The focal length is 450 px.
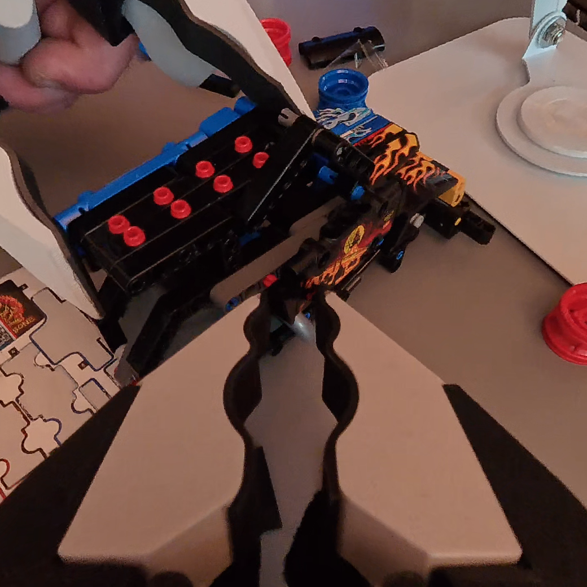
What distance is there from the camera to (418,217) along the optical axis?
0.19 metres

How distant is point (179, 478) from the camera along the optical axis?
0.07 metres

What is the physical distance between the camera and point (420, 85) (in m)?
0.32

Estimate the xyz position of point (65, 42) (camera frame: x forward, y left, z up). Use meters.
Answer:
(0.190, 0.090, 0.096)

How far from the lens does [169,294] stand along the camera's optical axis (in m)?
0.15

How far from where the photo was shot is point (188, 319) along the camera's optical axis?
0.15m

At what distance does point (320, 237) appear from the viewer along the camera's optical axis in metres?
0.15

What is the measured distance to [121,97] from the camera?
323 mm

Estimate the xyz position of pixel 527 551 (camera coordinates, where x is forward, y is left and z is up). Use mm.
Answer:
(60, -33, -37)

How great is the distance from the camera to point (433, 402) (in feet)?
0.29

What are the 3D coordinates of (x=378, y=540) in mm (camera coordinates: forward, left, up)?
(64, -13, -37)

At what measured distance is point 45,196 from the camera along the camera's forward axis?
10.66 inches
